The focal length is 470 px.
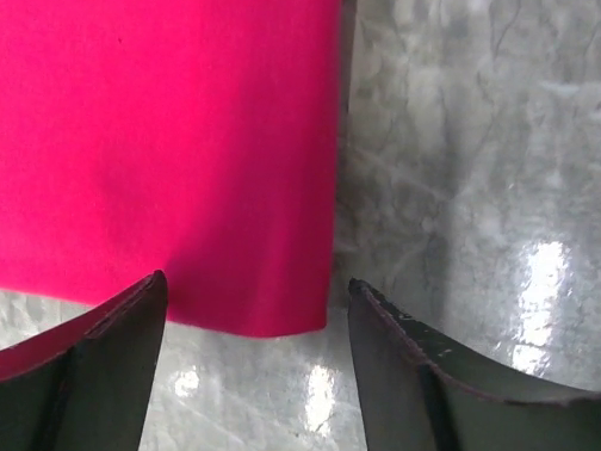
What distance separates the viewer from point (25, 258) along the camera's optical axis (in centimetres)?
17.0

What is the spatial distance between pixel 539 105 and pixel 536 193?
2.5 cm

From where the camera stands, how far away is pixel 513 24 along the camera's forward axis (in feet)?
0.447

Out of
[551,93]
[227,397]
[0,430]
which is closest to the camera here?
[0,430]

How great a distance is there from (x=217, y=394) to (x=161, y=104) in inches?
4.21

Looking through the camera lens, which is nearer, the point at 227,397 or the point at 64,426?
the point at 64,426

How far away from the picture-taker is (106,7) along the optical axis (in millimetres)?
150

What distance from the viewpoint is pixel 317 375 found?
16.3 centimetres

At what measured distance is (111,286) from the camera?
16.5 cm

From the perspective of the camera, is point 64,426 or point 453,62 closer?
point 64,426

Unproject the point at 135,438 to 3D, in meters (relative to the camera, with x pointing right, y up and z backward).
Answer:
(-0.042, -0.055, -0.116)

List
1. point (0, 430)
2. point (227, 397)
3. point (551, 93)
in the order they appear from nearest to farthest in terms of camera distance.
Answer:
point (0, 430)
point (551, 93)
point (227, 397)

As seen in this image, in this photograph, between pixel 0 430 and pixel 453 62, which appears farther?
pixel 453 62

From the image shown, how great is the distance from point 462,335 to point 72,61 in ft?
0.518

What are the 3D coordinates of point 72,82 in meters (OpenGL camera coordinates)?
(-0.078, 0.049, -0.156)

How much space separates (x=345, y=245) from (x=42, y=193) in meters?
0.110

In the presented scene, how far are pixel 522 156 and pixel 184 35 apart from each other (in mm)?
109

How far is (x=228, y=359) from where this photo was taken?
0.561ft

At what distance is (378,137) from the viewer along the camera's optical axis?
14.9cm

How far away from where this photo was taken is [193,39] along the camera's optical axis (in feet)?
0.477

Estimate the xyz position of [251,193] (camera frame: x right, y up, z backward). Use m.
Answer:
(-0.016, 0.010, -0.148)

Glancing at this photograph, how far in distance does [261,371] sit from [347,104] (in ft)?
0.321

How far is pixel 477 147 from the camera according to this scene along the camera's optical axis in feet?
0.467
